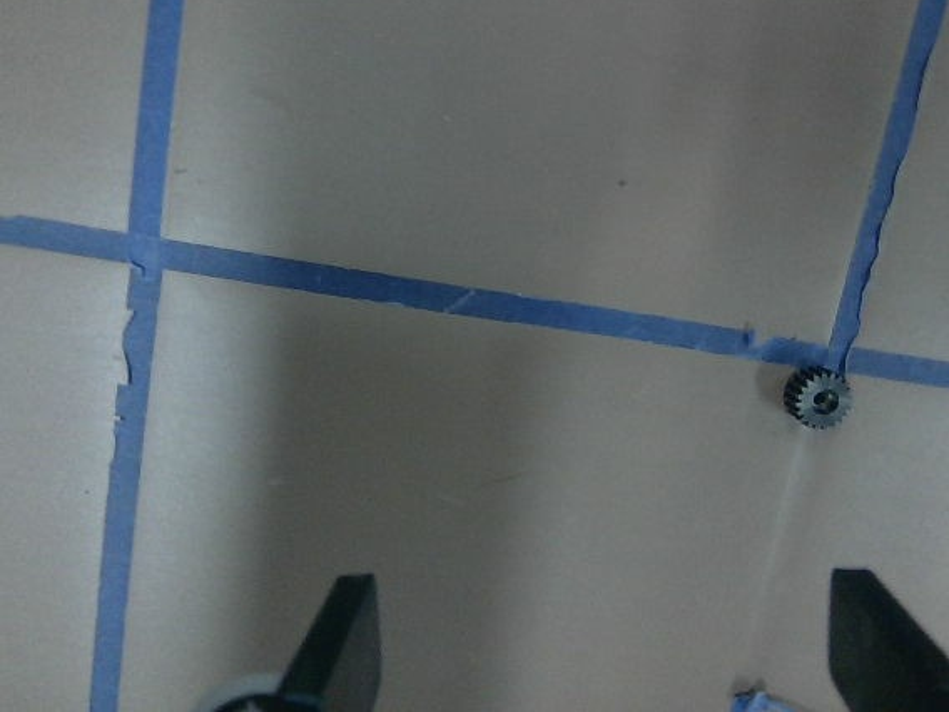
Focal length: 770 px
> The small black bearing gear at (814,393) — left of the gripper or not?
no
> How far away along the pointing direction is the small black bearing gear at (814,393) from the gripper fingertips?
12.2 centimetres
